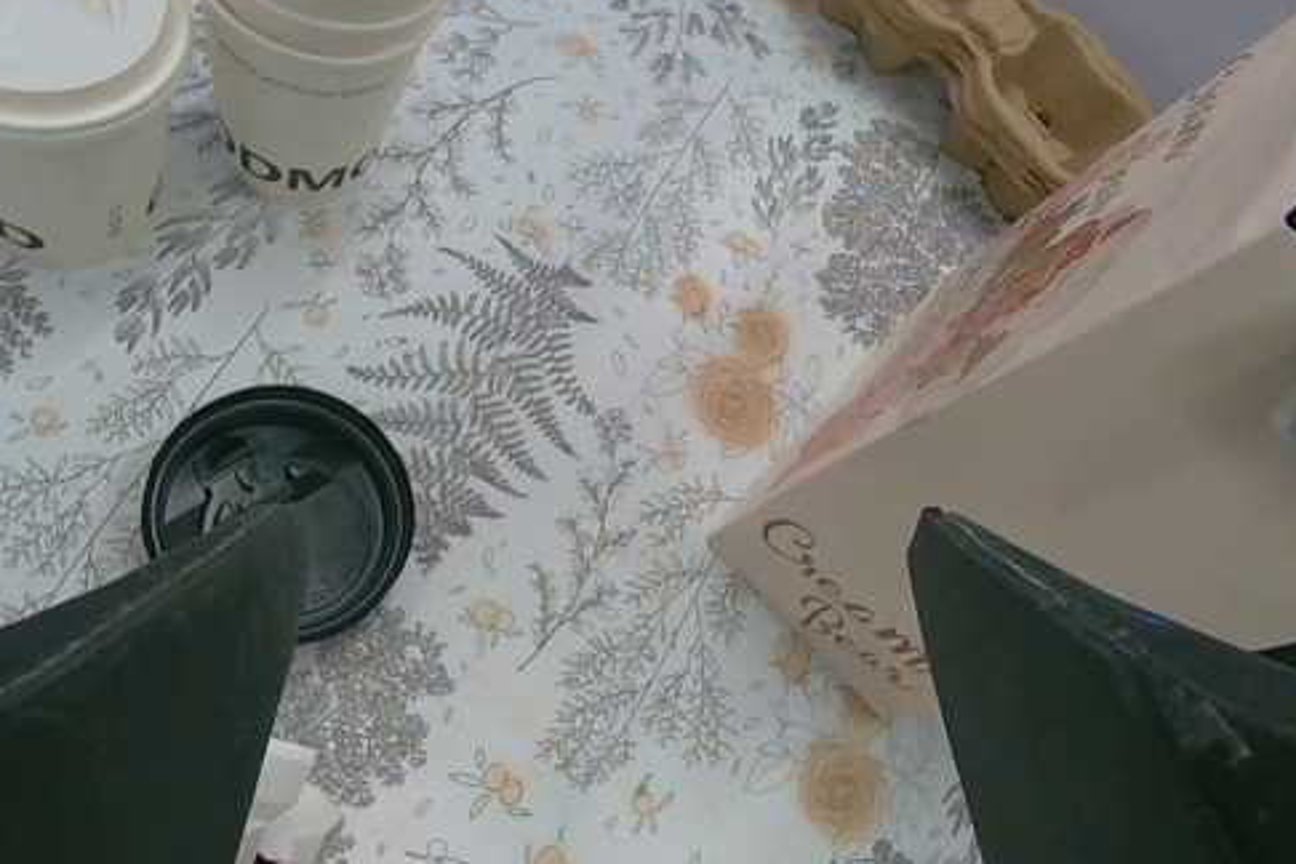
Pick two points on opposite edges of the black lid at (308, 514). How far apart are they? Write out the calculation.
Real size: about 9.2 cm
Edges: (170, 435), (402, 568)
Size in the image = sqrt((402 - 170)^2 + (568 - 435)^2) = 267 px
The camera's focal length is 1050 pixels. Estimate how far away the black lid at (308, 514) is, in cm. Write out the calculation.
Depth = focal length * real size / size in the image = 1050 * 9.2 / 267 = 36.2 cm
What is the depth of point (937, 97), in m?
0.616
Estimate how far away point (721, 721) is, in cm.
42.2
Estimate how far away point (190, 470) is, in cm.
36.5
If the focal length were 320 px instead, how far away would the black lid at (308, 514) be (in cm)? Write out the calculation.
Depth = focal length * real size / size in the image = 320 * 9.2 / 267 = 11.0 cm
